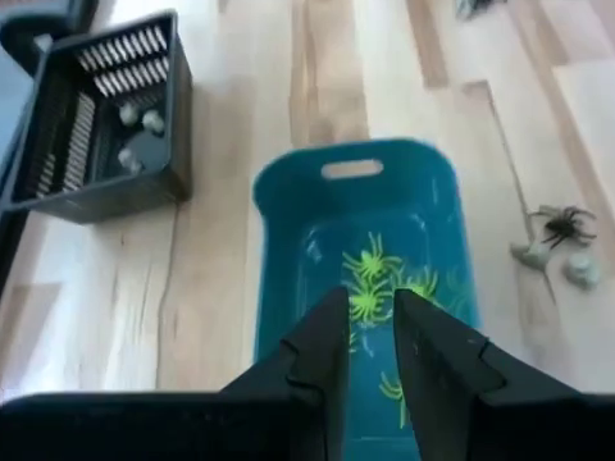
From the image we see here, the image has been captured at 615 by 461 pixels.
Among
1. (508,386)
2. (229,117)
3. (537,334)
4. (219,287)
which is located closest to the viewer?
(508,386)

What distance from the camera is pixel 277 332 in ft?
0.716

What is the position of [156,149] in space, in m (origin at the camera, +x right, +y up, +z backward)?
(-0.116, 0.063, -0.330)

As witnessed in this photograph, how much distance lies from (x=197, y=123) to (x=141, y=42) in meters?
0.078

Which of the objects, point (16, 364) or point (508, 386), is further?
point (16, 364)

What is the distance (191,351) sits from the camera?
25.0 centimetres

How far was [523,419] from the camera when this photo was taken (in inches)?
1.80

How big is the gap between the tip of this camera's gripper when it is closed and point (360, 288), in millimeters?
126

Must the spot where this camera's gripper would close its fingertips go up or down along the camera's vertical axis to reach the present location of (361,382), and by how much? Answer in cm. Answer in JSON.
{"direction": "down", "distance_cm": 5.8}

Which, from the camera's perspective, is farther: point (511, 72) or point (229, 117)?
point (229, 117)

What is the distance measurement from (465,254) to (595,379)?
9.6 cm

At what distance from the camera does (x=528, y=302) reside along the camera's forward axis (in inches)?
8.36

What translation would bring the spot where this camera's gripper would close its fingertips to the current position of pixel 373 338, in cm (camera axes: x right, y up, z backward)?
(1.8, -3.8, -11.1)

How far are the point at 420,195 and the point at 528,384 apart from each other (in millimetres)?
178

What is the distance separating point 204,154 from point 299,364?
277 mm

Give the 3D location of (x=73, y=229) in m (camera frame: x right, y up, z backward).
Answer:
(-0.173, 0.000, -0.318)

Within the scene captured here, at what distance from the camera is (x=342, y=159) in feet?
0.725

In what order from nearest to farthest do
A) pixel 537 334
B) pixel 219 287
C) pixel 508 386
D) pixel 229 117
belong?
pixel 508 386
pixel 537 334
pixel 219 287
pixel 229 117

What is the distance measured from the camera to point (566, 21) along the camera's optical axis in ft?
0.958

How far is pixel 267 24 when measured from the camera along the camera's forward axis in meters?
0.373

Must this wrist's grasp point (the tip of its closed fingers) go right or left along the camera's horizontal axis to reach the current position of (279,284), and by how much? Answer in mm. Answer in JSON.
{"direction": "left", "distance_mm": 32}

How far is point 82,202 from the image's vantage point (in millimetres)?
272

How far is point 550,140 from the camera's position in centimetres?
25.2

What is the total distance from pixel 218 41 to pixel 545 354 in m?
0.355

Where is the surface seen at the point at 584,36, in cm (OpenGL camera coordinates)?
(19.8, 13.8, -28.2)

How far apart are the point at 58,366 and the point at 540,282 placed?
0.959 ft

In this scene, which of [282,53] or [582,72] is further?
[282,53]
